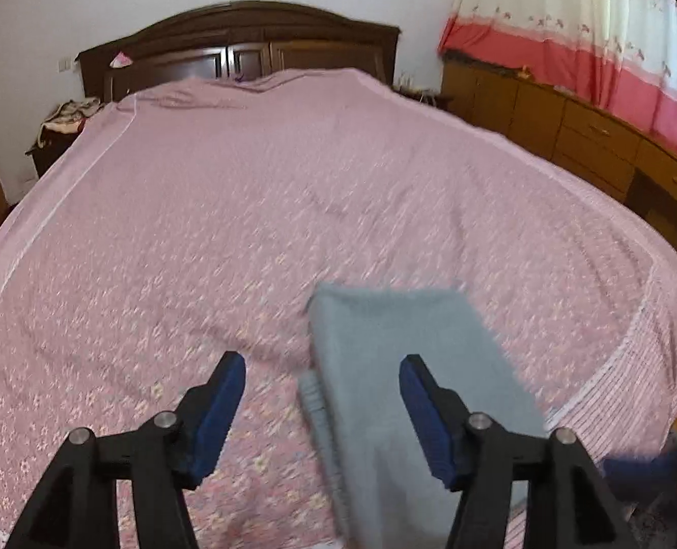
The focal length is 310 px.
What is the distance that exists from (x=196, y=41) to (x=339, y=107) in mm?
1202

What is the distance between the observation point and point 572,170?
134.6cm

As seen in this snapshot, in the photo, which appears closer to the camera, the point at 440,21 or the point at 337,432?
the point at 337,432

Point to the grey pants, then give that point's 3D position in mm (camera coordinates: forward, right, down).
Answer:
(384,368), at (255, 39, 79)

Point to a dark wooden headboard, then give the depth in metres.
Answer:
(242,48), 1.515 metres

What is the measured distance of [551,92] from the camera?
4.339ft

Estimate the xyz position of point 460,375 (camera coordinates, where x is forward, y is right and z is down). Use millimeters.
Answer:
(242, 104, 85)

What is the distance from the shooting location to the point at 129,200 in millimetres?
497

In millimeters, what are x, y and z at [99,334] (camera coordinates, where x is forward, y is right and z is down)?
(263, -258, 66)

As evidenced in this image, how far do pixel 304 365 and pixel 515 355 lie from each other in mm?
206

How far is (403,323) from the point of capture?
0.969 feet

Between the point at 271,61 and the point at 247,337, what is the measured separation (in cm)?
199.0

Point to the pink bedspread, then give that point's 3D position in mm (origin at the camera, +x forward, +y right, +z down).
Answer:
[232,216], at (443, -157, -86)

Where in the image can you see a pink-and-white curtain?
(613, 32)

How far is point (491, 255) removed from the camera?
1.286 ft

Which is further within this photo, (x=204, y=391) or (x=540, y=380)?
(x=540, y=380)

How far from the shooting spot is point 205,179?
1.803 ft

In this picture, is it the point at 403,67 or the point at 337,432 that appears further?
the point at 403,67

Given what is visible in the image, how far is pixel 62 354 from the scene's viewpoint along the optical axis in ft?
0.781

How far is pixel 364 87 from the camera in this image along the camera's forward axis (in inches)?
59.89

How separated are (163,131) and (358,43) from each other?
1590 mm
